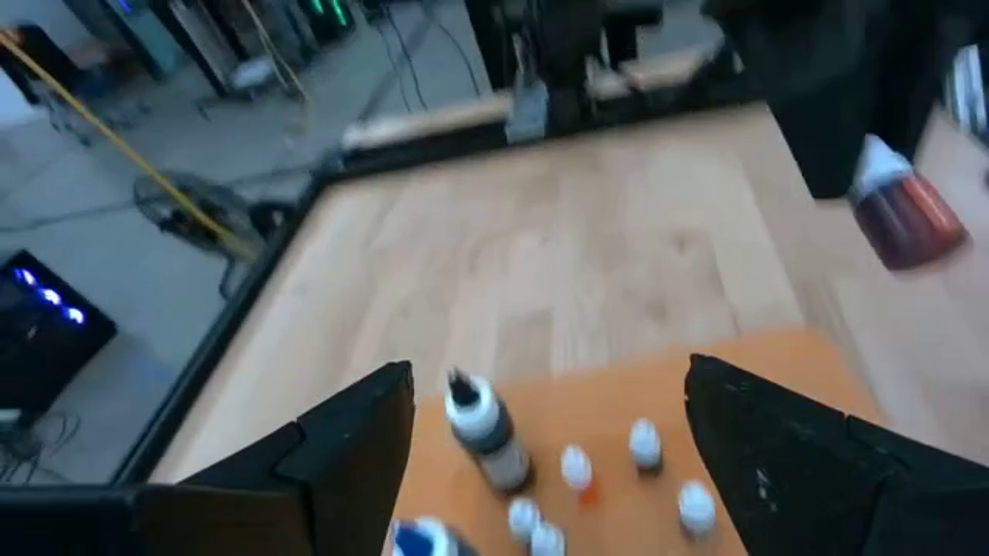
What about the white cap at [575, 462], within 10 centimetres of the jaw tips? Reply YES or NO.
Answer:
NO.
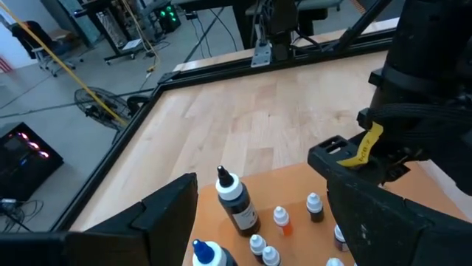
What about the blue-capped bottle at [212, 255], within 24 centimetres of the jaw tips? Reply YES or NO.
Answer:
YES.
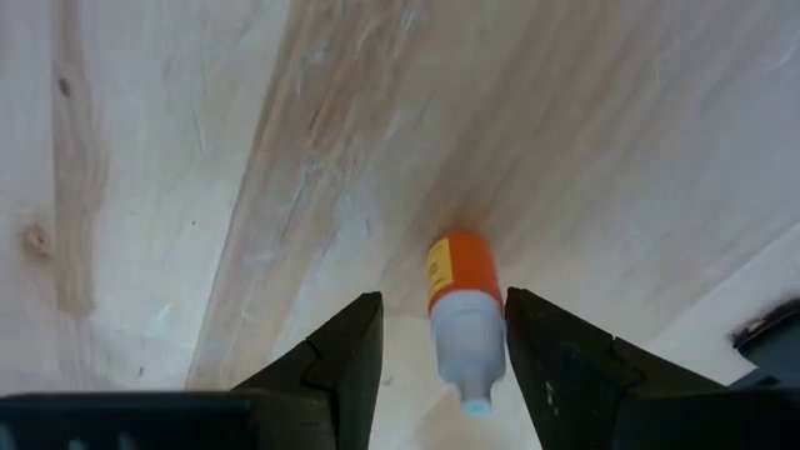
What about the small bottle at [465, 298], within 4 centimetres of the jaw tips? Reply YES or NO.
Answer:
YES.
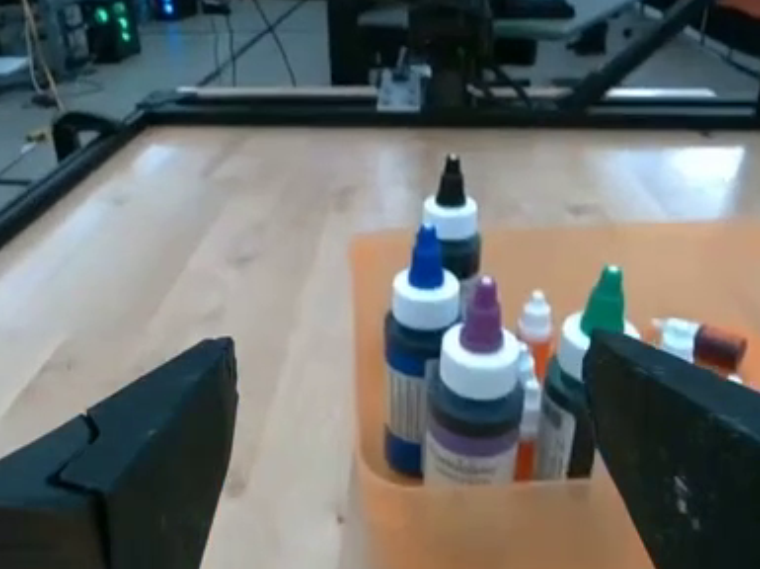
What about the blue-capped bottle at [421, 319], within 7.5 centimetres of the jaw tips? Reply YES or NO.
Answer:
NO.
